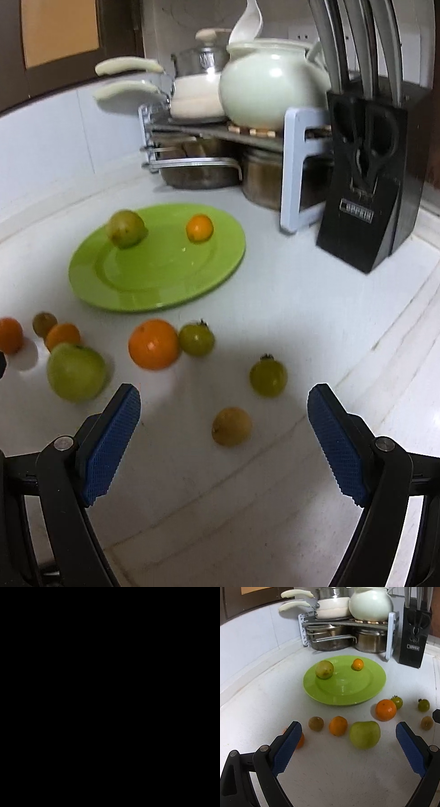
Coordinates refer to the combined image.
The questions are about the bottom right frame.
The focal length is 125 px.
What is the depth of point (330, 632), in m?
0.439
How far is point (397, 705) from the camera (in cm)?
24.0
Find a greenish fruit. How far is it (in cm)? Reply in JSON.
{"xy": [324, 670], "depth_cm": 31.5}
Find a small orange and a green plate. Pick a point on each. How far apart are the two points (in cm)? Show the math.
Small orange: pixel (357, 664), depth ~ 35.2 cm
Green plate: pixel (344, 690), depth ~ 30.1 cm
Offset in the image plane ~ 8.3 cm
Depth offset = 35.2 - 30.1 = 5.1 cm
Straight-line distance = sqrt(offset in the image plane**2 + depth offset**2) = sqrt(8.3**2 + 5.1**2) = 9.7 cm
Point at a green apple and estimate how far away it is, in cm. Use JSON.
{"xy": [364, 734], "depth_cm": 17.1}
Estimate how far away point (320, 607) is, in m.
0.408
